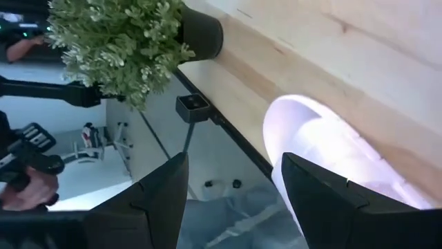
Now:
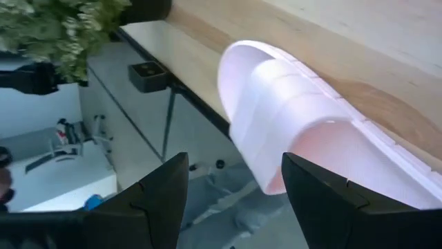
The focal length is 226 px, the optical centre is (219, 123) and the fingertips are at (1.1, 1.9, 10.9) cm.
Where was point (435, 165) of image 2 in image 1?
out of view
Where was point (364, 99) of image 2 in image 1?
[405, 164]
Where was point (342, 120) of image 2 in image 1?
[384, 184]
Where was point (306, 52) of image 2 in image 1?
[351, 112]
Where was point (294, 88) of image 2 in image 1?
[340, 150]
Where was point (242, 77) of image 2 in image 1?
[288, 127]
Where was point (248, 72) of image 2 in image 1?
[294, 126]
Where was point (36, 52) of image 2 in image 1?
[110, 88]
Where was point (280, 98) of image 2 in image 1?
[326, 158]
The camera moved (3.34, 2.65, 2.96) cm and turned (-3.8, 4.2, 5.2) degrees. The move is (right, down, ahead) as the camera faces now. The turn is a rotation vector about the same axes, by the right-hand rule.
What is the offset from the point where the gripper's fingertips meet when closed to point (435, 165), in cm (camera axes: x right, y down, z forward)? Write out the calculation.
Match in image 1: out of view, so can't triangulate
Depth by eye: about 15.2 cm
Right of the camera: about 14.7 cm
Down from the camera: about 2.9 cm
Offset = (right, down, depth) - fingertips = (14.7, 2.9, 15.2) - (1.1, 1.9, 10.9) = (13.6, 1.0, 4.3) cm
Between the fingers? no
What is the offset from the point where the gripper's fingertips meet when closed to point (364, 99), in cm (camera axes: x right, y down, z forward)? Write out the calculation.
Match in image 1: (405, 164)
Lens distortion: small
Without the rotation = (405, 164) rotated by (3.8, -4.2, -5.2) degrees = (380, 132)
Disparity in y = 132 - 99 = 33 px
Pixels from centre = 132 - 123 = 9 px
Depth = (focal length * move down - pixels from centre * move ahead) / disparity = (226 * 2.65 - 9 * 2.96) / 33 = (598.9 - 26.64) / 33 = 572.26 / 33 = 17.3 cm
Right of the camera = (x - centre x) * depth / focal length = (364 - 219) * 17.3 / 226 = 11.1 cm
Down from the camera = (y - centre y) * depth / focal length = (99 - 123) * 17.3 / 226 = -1.8 cm
Offset = (right, down, depth) - fingertips = (11.1, -1.8, 17.3) - (1.1, 1.9, 10.9) = (10.0, -3.7, 6.4) cm
Between the fingers? no
